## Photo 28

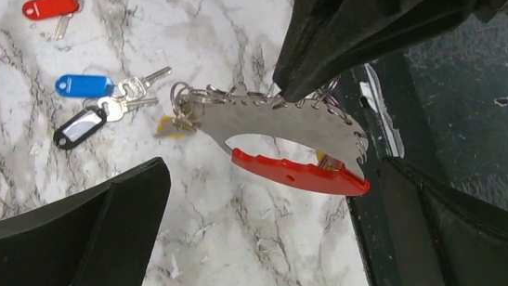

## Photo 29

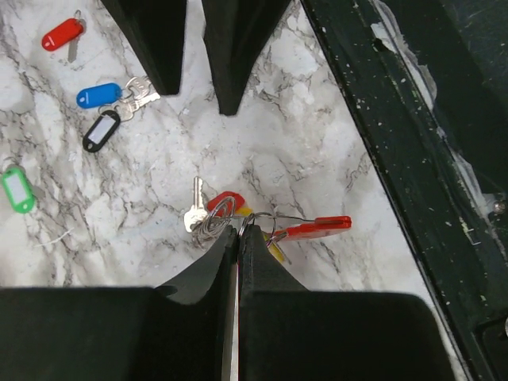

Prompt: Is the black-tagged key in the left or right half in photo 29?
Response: left

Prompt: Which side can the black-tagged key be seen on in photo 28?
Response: left

